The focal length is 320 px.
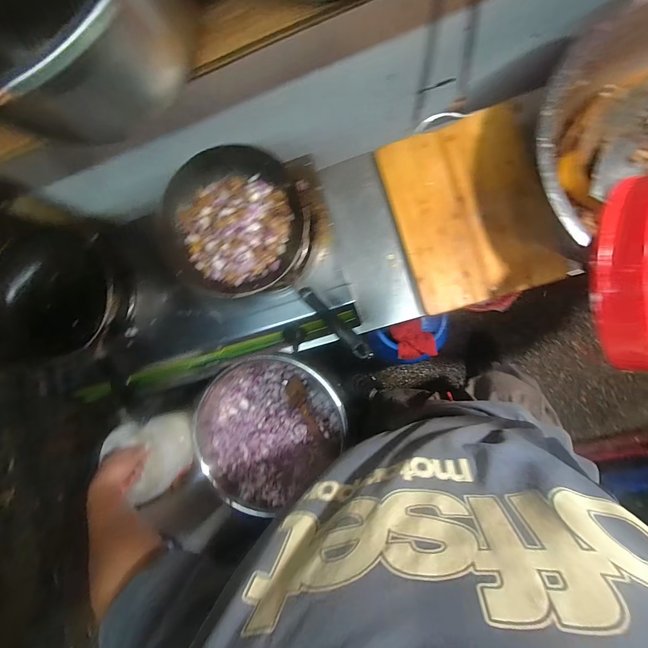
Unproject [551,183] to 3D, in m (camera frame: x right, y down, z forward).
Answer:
(0.387, -0.239, 0.542)

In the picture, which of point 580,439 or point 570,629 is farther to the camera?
point 580,439

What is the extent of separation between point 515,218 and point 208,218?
640 mm

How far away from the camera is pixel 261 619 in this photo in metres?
0.239

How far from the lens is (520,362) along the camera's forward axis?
1.426 metres

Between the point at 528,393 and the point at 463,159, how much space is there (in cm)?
51.8

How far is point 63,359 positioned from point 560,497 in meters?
0.951

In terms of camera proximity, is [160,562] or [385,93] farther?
[385,93]

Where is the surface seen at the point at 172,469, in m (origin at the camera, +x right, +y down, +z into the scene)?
(-0.345, 0.332, 0.724)

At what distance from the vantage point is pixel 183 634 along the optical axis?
26.5cm

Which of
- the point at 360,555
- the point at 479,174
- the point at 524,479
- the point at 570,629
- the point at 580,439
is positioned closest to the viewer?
the point at 570,629

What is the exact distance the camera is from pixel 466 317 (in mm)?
1476

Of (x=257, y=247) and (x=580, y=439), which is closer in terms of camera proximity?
(x=257, y=247)

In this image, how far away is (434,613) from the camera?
0.677ft

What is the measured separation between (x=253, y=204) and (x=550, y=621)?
0.657 meters

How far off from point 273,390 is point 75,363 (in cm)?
47.8

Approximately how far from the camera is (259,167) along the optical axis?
62.9cm

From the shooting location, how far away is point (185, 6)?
30.0 cm

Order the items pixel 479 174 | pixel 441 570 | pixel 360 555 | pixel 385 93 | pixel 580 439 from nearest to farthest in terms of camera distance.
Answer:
pixel 441 570 < pixel 360 555 < pixel 479 174 < pixel 385 93 < pixel 580 439

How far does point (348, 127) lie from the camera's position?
38.08 inches

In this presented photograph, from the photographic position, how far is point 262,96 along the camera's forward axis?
83.8 cm

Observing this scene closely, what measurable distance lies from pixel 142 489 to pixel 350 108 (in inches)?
43.96

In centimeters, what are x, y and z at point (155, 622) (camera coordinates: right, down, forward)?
(-15.8, 27.8, 29.6)
